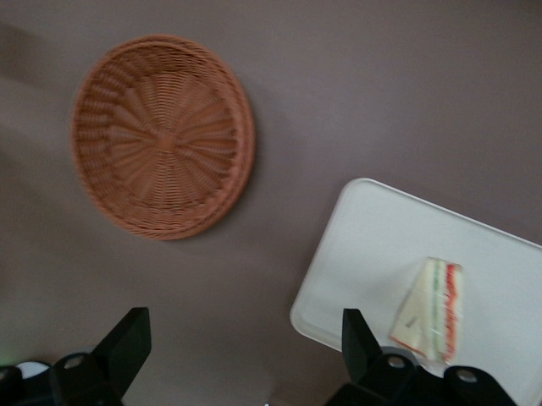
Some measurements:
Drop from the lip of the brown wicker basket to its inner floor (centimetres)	4.8
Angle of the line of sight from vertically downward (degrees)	11
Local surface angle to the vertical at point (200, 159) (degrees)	90
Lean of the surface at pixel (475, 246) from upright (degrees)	90
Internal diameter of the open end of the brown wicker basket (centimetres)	27.2
